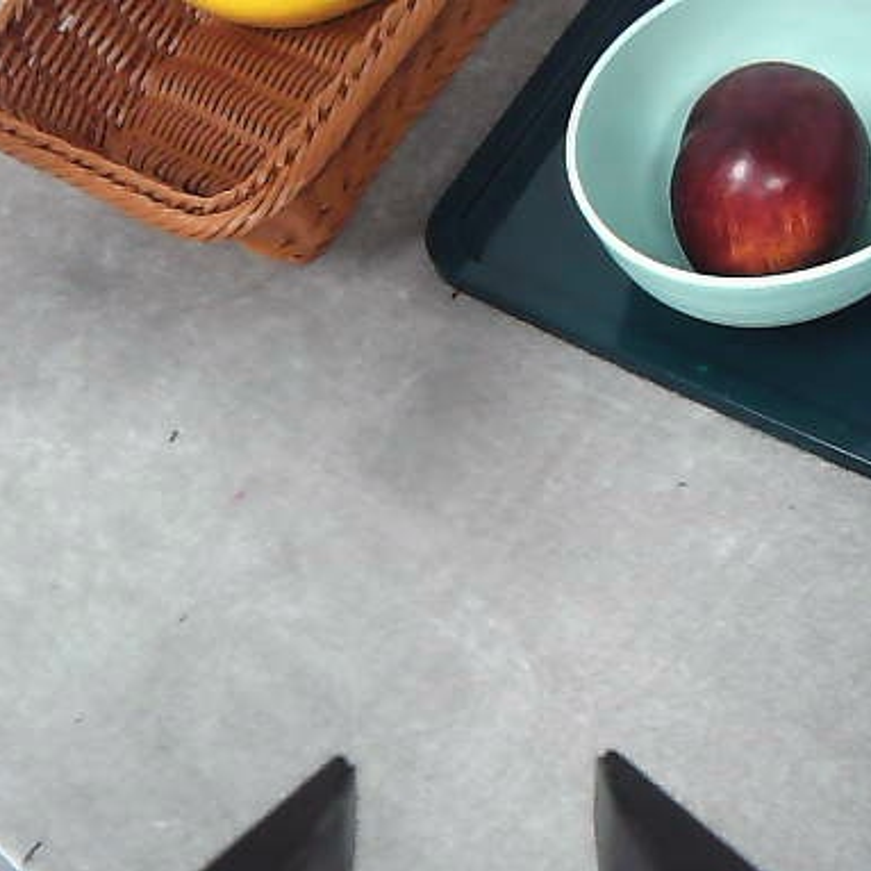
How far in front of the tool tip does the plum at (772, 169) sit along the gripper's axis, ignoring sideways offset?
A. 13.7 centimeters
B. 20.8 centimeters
B
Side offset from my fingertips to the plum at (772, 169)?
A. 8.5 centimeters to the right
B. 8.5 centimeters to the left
A
